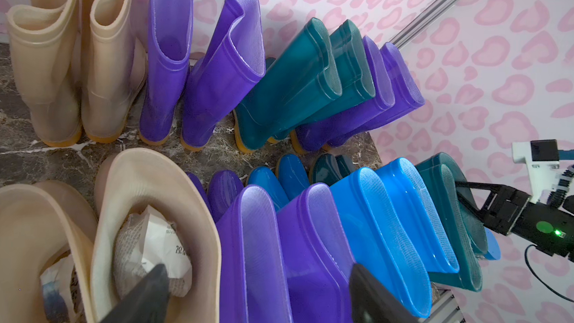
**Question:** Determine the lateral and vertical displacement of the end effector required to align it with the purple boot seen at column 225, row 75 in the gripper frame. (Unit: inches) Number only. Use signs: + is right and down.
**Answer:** [-1.7, -1.1]

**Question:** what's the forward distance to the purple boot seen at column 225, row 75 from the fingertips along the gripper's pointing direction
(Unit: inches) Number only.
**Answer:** 9.7

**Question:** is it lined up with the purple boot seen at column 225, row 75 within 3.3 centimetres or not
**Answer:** no

